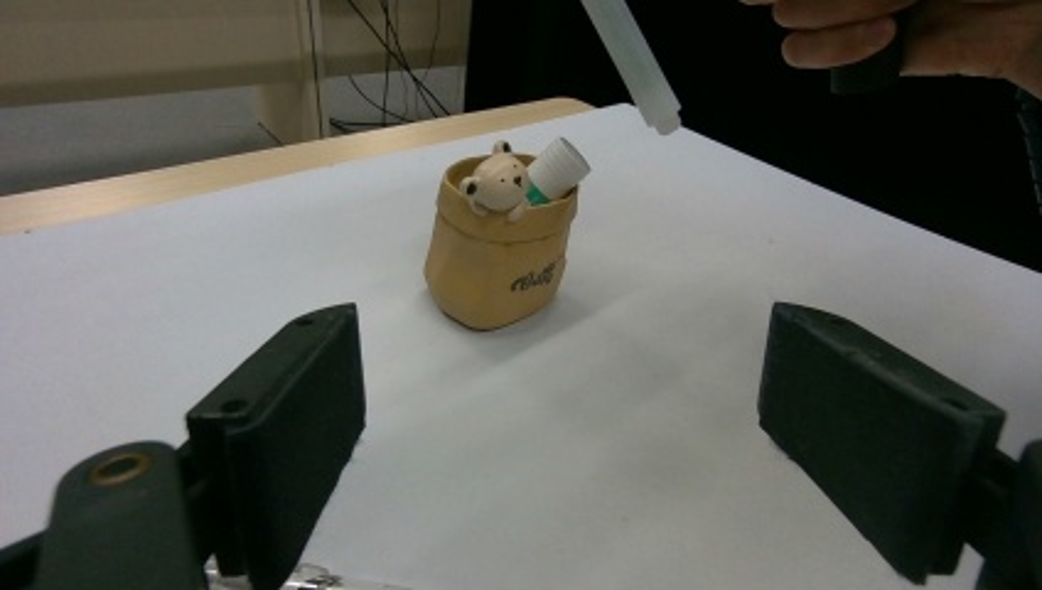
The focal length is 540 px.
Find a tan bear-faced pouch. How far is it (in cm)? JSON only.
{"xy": [492, 269], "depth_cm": 28.0}
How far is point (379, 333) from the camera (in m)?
0.296
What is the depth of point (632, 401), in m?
0.279
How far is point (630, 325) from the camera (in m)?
0.329
